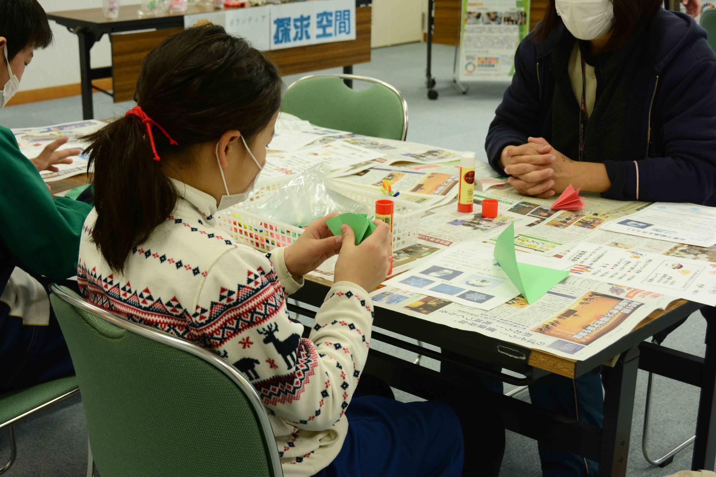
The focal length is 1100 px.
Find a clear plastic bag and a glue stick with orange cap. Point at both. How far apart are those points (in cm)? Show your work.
Clear plastic bag: pixel (305, 200), depth ~ 180.9 cm
Glue stick with orange cap: pixel (388, 219), depth ~ 166.0 cm
Offset across the image ~ 13.5 cm
Depth offset = 180.9 - 166.0 = 14.9 cm
Distance = sqrt(offset across the image**2 + depth offset**2) = sqrt(13.5**2 + 14.9**2) = 20.1 cm
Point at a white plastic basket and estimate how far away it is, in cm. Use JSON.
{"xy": [289, 233], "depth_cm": 171.2}
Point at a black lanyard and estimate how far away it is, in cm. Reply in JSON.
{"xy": [582, 113], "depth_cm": 210.2}
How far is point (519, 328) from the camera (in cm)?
147.5
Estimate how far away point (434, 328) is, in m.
1.488
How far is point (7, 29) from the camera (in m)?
1.894
